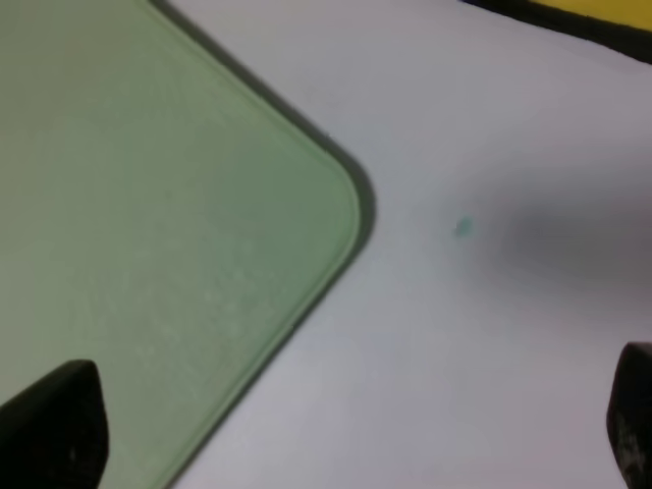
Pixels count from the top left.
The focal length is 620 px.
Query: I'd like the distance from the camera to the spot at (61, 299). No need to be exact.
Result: 339 mm
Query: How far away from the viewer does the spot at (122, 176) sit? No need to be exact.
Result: 332 mm
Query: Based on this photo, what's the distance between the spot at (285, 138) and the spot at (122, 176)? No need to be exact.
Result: 91 mm
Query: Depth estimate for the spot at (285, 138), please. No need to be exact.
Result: 316 mm
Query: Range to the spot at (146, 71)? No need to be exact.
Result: 328 mm
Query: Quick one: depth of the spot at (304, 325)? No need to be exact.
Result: 319 mm
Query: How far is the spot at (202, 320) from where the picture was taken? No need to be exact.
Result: 326 mm
